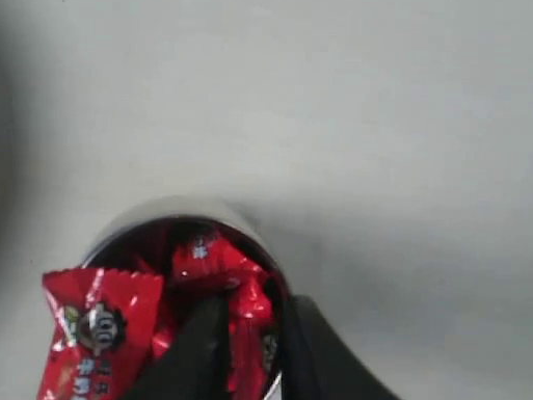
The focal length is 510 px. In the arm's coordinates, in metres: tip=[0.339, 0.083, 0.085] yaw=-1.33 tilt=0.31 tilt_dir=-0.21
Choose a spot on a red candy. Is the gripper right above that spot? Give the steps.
Red candy: at (103, 309)
Spot straight below the gripper: (244, 301)
Error right in the image ≈ -0.038 m
Error up in the image ≈ 0.001 m
Image right, in the arm's axes = (cos(yaw), sin(yaw)) = (cos(-1.33), sin(-1.33)) = (0.238, -0.971)
Image up, in the arm's axes = (-sin(yaw), cos(yaw)) = (0.971, 0.238)
Move = error right × image right + error up × image up = -0.038 × (0.238, -0.971) + 0.001 × (0.971, 0.238) = (-0.008, 0.037) m
New position = tip + move = (0.339, 0.083) + (-0.008, 0.037) = (0.331, 0.120) m
Distance to move = √((-0.008)² + 0.037²) = 0.038 m
Lined up (within 0.02 m)? 0.038 ≥ 0.02, so no
